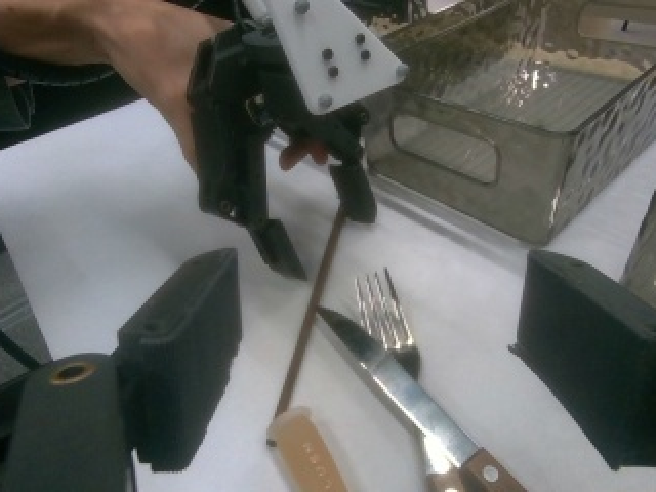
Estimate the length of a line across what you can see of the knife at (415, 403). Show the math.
Physical size ≈ 1.5 cm
Endpoints: (402, 417), (425, 394)
Size in the image = sqrt((425 - 402)^2 + (417 - 394)^2) = 33 px
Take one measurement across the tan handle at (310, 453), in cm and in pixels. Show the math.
Physical size ≈ 1.7 cm
Endpoints: (287, 466), (325, 446)
Size in the image = sqrt((325 - 287)^2 + (466 - 446)^2) = 43 px
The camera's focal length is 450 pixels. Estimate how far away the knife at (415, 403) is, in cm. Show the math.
Distance = focal length * physical size / size in the image = 450 * 1.5 / 33 = 20.5 cm
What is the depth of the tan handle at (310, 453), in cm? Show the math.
Distance = focal length * physical size / size in the image = 450 * 1.7 / 43 = 17.8 cm
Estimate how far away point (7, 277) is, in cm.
130.8
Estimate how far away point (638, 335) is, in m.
0.069
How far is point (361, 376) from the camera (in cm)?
21.7
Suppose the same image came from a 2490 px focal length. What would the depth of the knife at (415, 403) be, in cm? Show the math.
Distance = focal length * physical size / size in the image = 2490 * 1.5 / 33 = 113.2 cm
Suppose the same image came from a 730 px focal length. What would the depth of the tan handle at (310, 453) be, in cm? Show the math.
Distance = focal length * physical size / size in the image = 730 * 1.7 / 43 = 28.9 cm
